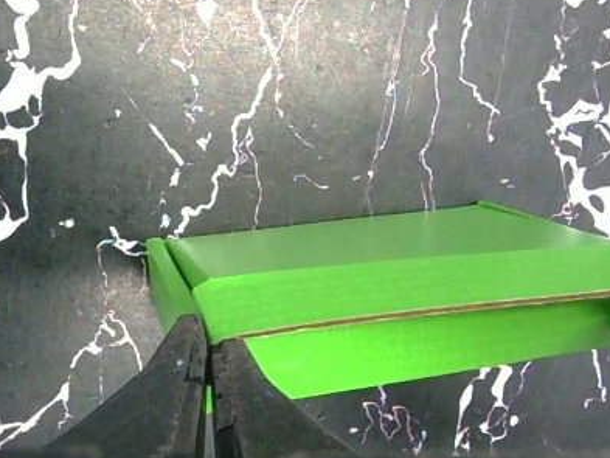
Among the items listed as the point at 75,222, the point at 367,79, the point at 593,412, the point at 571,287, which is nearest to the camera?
the point at 571,287

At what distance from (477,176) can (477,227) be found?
46 mm

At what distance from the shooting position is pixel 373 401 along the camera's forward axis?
26.6 cm

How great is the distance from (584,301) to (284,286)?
0.08m

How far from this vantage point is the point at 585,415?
0.991 ft

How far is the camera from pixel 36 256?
21.2 centimetres

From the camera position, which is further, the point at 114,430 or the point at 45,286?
the point at 45,286

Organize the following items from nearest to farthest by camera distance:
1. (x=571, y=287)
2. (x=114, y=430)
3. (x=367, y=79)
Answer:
1. (x=114, y=430)
2. (x=571, y=287)
3. (x=367, y=79)

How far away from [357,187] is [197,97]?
6.5 cm

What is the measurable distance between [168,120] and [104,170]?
0.086 ft

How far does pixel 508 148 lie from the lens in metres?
0.26

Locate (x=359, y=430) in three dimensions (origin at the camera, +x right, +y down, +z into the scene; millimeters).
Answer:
(21, 80, 267)

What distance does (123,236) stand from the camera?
0.22 metres

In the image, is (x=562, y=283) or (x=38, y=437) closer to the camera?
(x=562, y=283)

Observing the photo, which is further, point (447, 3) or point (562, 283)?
point (447, 3)

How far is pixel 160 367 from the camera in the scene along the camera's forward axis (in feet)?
0.36

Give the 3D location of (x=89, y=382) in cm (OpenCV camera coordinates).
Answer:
(-7.6, 5.4, 22.7)

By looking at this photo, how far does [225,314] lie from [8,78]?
11.3cm

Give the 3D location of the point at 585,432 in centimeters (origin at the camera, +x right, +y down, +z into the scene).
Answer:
(12.1, 8.9, 30.4)

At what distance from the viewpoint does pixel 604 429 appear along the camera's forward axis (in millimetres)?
307

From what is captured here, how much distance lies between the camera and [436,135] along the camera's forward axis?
0.25 meters

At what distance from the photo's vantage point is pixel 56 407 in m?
0.23

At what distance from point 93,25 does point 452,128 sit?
0.13m
